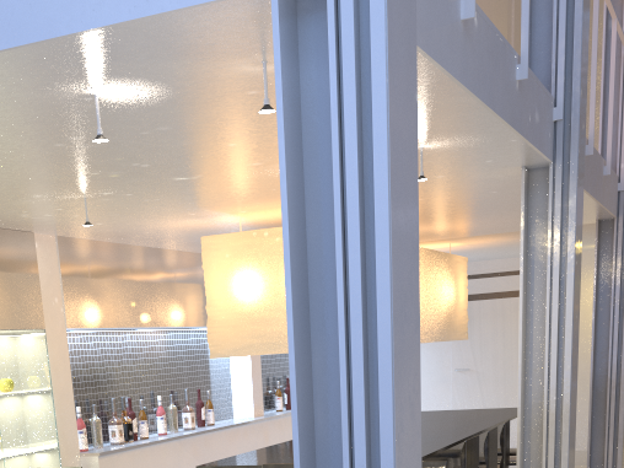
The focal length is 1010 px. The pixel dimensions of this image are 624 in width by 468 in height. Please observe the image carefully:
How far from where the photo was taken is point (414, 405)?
5.26 ft

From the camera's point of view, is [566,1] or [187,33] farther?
[566,1]

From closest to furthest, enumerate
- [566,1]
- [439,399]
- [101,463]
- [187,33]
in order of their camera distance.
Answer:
[187,33] → [566,1] → [101,463] → [439,399]

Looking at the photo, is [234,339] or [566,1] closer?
[566,1]

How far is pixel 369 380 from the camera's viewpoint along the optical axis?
1.54 meters

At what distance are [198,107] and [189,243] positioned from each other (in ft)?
8.27

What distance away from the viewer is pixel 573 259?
3.26 meters

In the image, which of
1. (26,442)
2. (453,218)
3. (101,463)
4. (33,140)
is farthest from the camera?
(453,218)

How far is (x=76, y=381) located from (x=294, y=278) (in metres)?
2.90

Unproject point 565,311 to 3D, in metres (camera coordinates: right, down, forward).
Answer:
(0.76, 0.23, 3.28)

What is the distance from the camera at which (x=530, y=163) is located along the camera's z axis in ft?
10.9

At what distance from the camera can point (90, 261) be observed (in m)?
4.28

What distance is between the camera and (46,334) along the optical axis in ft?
12.8

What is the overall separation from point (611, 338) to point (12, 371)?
2.77 m

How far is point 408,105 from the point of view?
1.63 metres

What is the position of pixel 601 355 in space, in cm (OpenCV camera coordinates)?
(137, 55, 506)

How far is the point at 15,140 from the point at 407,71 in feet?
3.57

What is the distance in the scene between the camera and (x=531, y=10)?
3.43 meters

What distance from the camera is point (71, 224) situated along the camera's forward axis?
3804 mm

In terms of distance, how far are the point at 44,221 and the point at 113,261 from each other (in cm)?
77

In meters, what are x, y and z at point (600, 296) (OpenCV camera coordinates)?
(1.34, 0.29, 5.09)

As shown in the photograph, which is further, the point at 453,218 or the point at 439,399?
the point at 439,399

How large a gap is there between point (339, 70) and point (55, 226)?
8.02 feet
